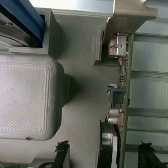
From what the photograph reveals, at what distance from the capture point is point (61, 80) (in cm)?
7.0

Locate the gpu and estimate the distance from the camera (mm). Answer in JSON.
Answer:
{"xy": [123, 117], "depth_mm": 126}

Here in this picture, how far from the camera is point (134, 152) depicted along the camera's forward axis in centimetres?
20.8

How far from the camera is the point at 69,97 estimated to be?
20.4cm

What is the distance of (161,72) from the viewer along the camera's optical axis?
0.677 feet

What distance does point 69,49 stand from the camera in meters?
0.20

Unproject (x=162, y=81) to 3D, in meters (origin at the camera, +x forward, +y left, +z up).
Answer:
(0.207, -0.083, 0.003)

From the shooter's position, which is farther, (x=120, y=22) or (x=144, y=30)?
(x=144, y=30)

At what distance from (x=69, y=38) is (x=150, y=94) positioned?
10.2 centimetres

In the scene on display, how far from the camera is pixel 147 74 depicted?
8.16 inches

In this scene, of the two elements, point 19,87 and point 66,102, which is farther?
point 66,102

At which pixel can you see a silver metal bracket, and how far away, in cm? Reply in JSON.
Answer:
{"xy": [131, 9], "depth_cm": 8.4}

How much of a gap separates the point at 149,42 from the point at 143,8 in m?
0.13

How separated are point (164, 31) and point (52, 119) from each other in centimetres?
18.3

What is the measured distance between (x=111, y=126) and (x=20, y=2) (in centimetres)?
9.5

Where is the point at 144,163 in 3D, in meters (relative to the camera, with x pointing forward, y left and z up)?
(0.125, -0.039, -0.052)

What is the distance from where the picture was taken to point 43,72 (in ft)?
0.21

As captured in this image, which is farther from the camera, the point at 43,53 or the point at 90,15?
the point at 90,15

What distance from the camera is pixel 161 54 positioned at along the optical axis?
206 mm

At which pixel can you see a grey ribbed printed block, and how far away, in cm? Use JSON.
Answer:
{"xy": [13, 97], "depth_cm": 6.4}
